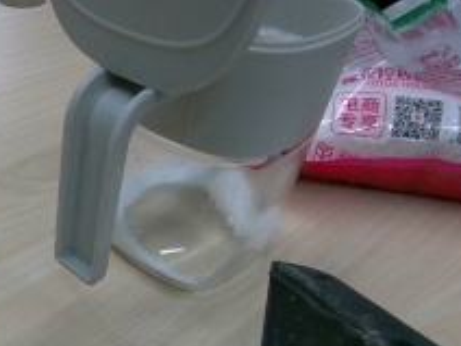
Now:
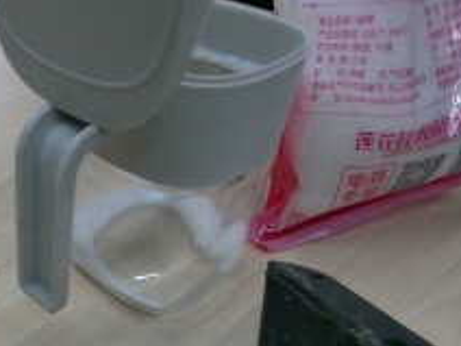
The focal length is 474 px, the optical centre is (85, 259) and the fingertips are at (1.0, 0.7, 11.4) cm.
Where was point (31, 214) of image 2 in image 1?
[78, 181]
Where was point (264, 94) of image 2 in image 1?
[319, 62]
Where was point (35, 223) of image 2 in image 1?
[81, 190]
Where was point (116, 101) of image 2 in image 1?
[180, 61]
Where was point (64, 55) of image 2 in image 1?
[126, 14]
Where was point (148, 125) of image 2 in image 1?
[208, 88]
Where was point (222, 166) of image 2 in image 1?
[270, 137]
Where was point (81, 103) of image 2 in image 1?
[139, 65]
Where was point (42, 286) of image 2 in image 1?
[79, 257]
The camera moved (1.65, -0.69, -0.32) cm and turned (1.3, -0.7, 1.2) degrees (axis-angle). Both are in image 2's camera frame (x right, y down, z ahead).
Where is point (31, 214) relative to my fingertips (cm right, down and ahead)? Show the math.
Same point in image 1: (78, 181)
Lens distortion: small
With the camera's turn undone = (78, 181) rotated by (-1.3, 0.7, -1.2) degrees = (82, 192)
Disparity in x = 82 - 31 = 51 px
Pixels from centre = 82 - 85 = -3 px
Depth = (focal length * move right - pixels from centre * move ahead) / disparity = (474 * 1.65 - (-3) * (-0.32)) / 51 = (782.1 - 0.96) / 51 = 781.14 / 51 = 15.3 cm
Right of the camera = (x - centre x) * depth / focal length = (31 - 85) * 15.3 / 474 = -1.7 cm
Down from the camera = (y - centre y) * depth / focal length = (214 - 259) * 15.3 / 474 = -1.5 cm
Offset = (right, down, depth) - fingertips = (-1.7, -1.5, 15.3) - (1.0, 0.7, 11.4) = (-2.7, -2.2, 3.9) cm
Between the fingers? no
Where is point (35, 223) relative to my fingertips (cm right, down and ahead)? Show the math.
Same point in image 1: (81, 190)
Lens distortion: small
With the camera's turn undone = (81, 190) rotated by (-1.3, 0.7, -1.2) degrees = (85, 201)
Disparity in x = 85 - 35 = 50 px
Pixels from centre = 85 - 85 = 0 px
Depth = (focal length * move right - pixels from centre * move ahead) / disparity = (474 * 1.65 - 0 * (-0.32)) / 50 = (782.1 - 0) / 50 = 782.1 / 50 = 15.6 cm
Right of the camera = (x - centre x) * depth / focal length = (35 - 85) * 15.6 / 474 = -1.6 cm
Down from the camera = (y - centre y) * depth / focal length = (223 - 259) * 15.6 / 474 = -1.2 cm
Offset = (right, down, depth) - fingertips = (-1.6, -1.2, 15.6) - (1.0, 0.7, 11.4) = (-2.6, -1.9, 4.2) cm
Between the fingers? no
